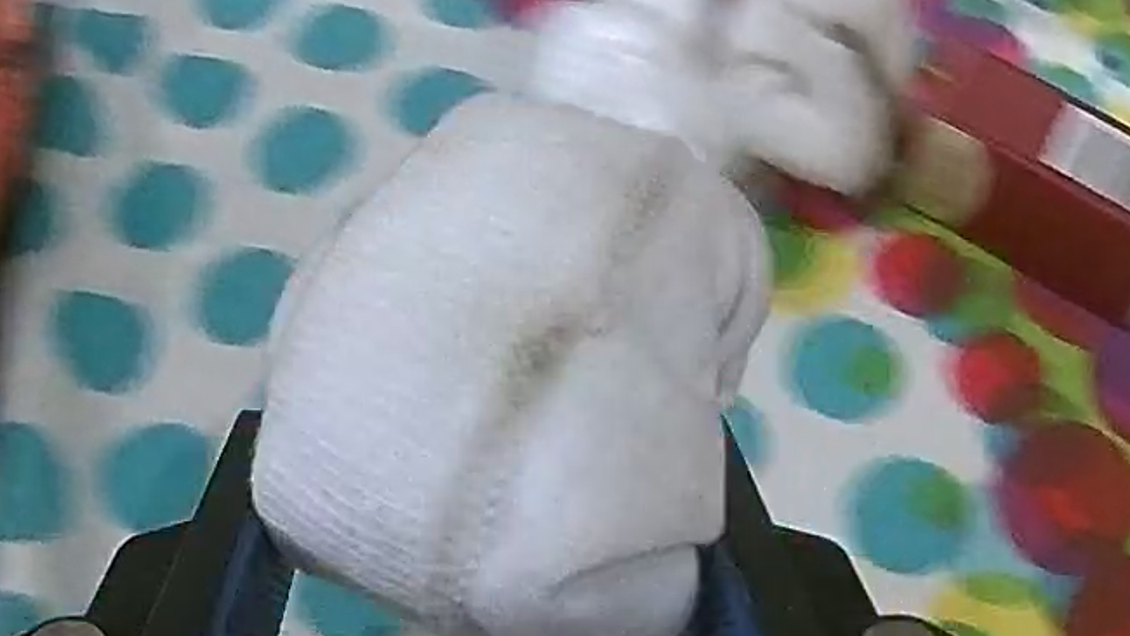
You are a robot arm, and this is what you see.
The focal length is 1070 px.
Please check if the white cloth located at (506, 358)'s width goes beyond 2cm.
yes
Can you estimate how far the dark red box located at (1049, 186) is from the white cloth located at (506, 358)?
16cm
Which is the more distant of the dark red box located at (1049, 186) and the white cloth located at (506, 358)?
the dark red box
